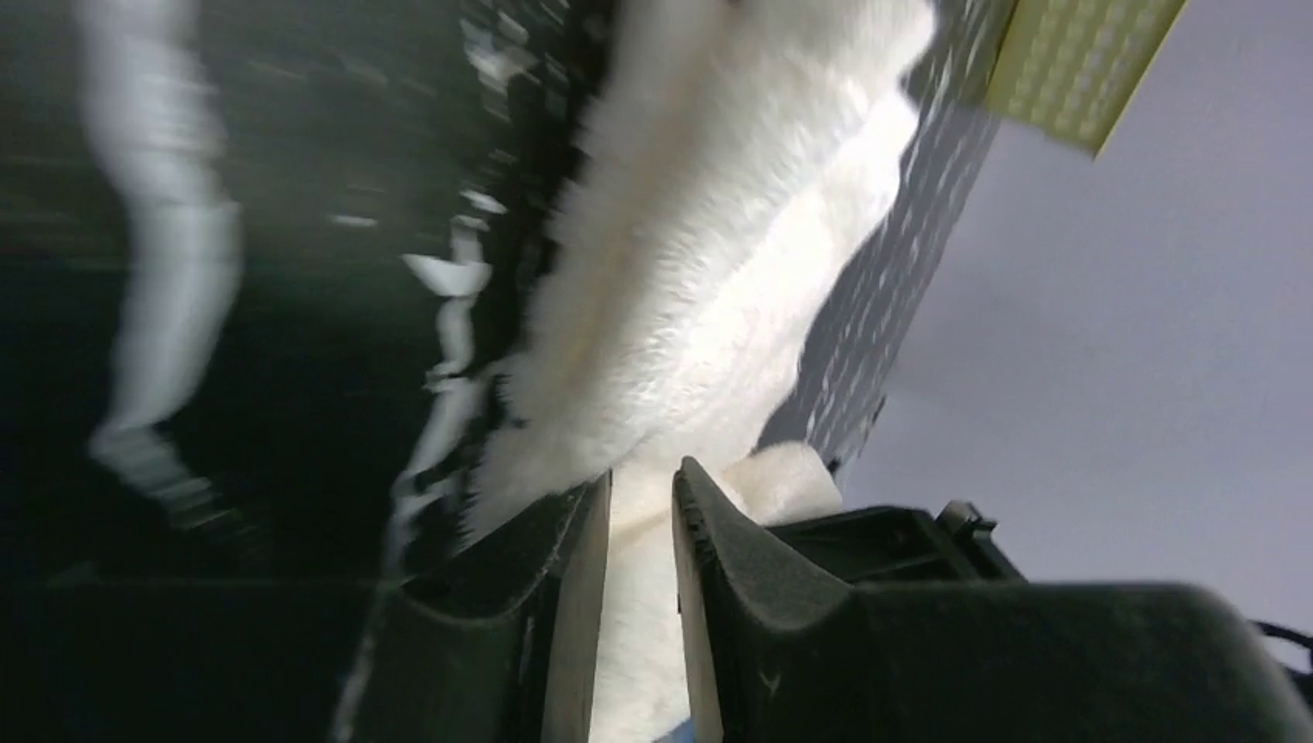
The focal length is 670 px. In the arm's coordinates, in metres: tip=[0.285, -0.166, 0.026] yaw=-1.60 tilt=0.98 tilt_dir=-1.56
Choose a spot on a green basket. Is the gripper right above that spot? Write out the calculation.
Green basket: at (1083, 45)
Where the gripper would land: (584, 433)
Error right in the image ≈ 0.424 m
Error up in the image ≈ -0.044 m, ignoring height (the point only appears above the landing spot because of the viewpoint)
Image right, in the arm's axes = (cos(yaw), sin(yaw)) = (cos(-1.60), sin(-1.60)) = (-0.029, -1.000)
Image up, in the arm's axes = (-sin(yaw), cos(yaw)) = (1.000, -0.029)
Move = error right * image right + error up * image up = 0.424 * (-0.029, -1.000) + (-0.044) * (1.000, -0.029) = (-0.056, -0.423) m
Goal = tip + move = (0.285, -0.166) + (-0.056, -0.423) = (0.229, -0.589) m
Distance to move = sqrt((-0.056)^2 + (-0.423)^2) = 0.427 m
Lined up (within 0.02 m)? 0.427 >= 0.02, so no
